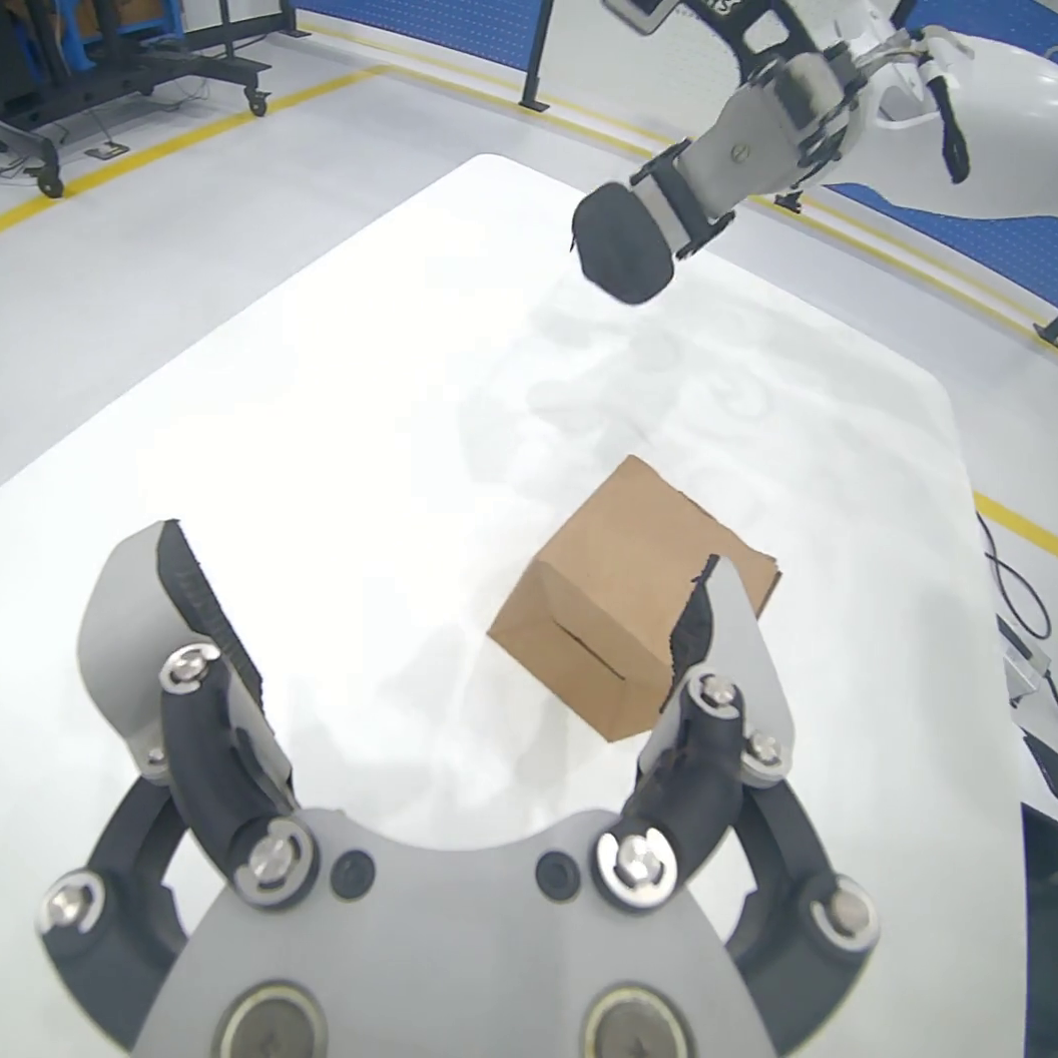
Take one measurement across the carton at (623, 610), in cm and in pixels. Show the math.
Actual size ≈ 10.8 cm
Edges: (552, 692), (708, 514)
Size in pixels = √((708 − 552)² + (692 − 514)²) = 237 px
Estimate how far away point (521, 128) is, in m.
2.27
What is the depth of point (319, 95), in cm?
213.1
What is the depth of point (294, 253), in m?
1.42
